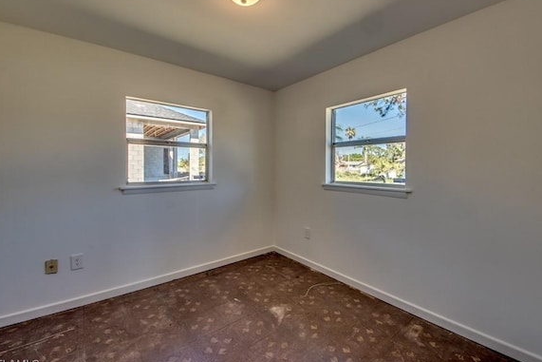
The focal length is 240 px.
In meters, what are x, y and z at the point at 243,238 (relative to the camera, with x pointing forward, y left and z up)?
(3.18, 0.35, -0.73)

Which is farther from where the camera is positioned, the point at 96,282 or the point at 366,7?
the point at 96,282

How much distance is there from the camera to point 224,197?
299 centimetres

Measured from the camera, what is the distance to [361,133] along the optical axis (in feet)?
7.98

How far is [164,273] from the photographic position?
258 cm

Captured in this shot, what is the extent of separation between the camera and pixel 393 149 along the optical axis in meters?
2.16

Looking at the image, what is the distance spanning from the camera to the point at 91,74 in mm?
2114

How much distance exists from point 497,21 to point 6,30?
3427 millimetres

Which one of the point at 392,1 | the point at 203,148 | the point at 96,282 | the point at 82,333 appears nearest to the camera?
the point at 392,1

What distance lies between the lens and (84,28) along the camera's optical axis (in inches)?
74.1

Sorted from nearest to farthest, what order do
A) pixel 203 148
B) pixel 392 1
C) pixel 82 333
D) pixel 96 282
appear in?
pixel 392 1 < pixel 82 333 < pixel 96 282 < pixel 203 148

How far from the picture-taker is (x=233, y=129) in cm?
300

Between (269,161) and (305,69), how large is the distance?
1264 mm

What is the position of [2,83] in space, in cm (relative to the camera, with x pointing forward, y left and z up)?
(182, 196, 72)

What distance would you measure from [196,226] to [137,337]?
118 centimetres

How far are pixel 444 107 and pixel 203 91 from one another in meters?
2.31

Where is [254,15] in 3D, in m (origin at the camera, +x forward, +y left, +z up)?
(1.69, 0.11, 1.17)

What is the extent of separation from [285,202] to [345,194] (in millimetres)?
982

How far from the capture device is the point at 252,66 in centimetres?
255

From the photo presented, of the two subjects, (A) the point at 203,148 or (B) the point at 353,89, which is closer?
(B) the point at 353,89

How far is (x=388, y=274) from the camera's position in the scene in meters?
2.17

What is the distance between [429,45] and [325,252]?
84.6 inches

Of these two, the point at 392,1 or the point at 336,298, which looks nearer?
the point at 392,1
